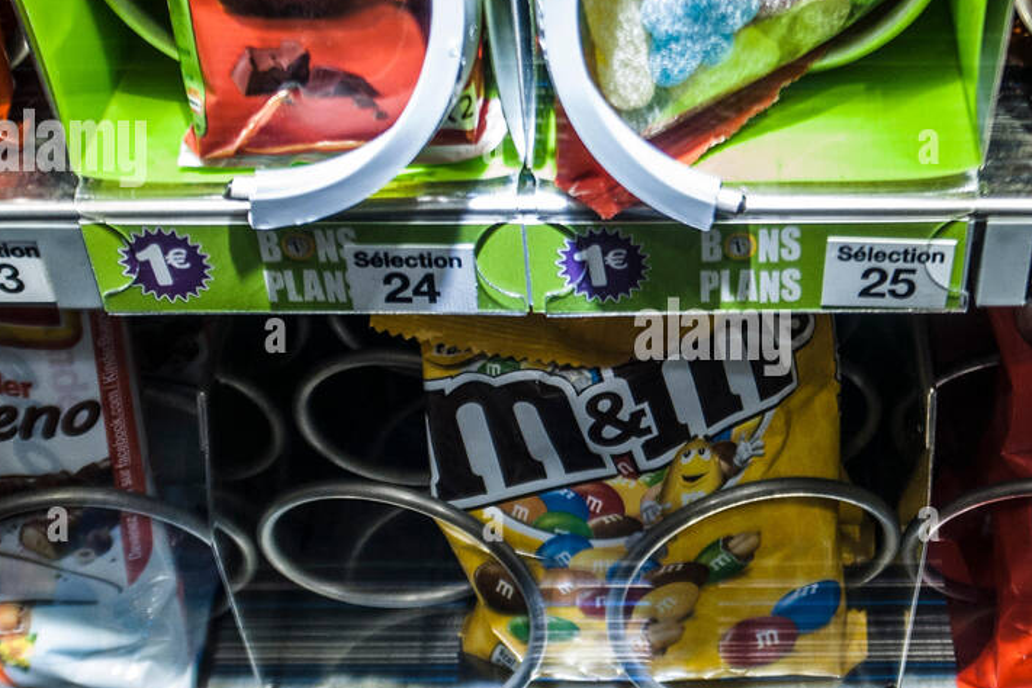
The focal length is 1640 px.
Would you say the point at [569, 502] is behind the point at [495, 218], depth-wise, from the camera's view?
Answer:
yes
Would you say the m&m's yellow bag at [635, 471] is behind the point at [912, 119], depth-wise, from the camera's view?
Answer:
yes
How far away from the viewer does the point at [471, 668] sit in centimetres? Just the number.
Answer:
46.5
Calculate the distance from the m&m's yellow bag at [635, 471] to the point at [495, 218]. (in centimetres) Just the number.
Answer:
10.9
